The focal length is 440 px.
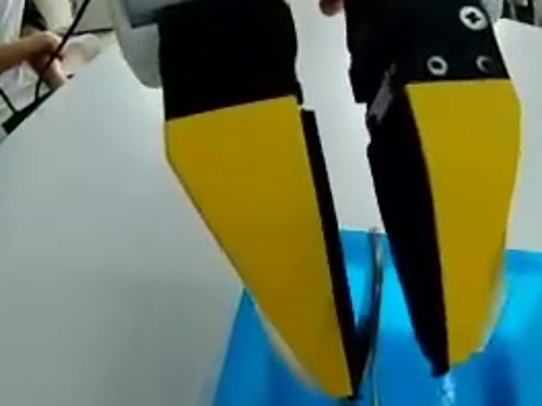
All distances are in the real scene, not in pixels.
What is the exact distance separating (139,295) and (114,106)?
0.747 ft

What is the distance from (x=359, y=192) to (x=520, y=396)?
0.15 metres

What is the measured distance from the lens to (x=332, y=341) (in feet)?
0.21

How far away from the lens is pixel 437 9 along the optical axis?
0.07m

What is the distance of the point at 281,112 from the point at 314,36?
470mm

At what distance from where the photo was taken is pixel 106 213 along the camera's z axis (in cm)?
26.0

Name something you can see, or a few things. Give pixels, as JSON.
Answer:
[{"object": "tweezers", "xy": [378, 266]}]

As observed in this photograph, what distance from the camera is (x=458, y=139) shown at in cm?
6.4

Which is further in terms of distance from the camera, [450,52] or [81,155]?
[81,155]

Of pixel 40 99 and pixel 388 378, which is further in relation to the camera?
pixel 40 99

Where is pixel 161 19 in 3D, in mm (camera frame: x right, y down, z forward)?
(-20, -32, 70)

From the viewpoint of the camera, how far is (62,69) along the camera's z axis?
971 mm

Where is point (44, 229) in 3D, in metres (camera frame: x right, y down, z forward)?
(-0.147, 0.012, 0.253)

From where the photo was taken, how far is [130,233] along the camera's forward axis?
24.5 cm

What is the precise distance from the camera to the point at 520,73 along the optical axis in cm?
42.7

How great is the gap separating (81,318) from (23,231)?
0.10m

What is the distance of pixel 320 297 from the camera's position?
0.06m

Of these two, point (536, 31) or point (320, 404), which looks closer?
point (320, 404)
